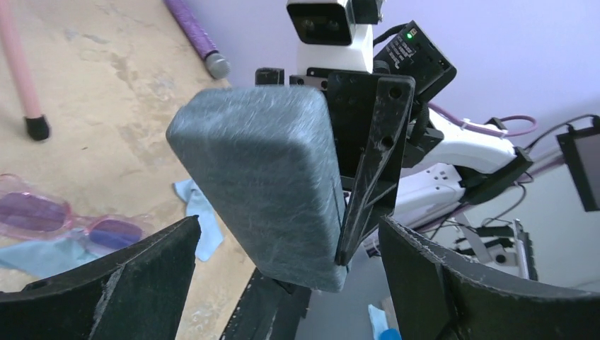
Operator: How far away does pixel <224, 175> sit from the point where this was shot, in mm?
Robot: approx. 134 millimetres
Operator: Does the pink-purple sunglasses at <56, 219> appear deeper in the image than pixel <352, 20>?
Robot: yes
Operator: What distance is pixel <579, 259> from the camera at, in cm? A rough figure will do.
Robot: approx. 240 centimetres
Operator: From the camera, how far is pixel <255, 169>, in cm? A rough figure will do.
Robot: approx. 12 centimetres
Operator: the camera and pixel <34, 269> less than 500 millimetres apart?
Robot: yes
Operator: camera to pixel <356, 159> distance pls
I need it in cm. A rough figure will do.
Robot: approx. 24 centimetres
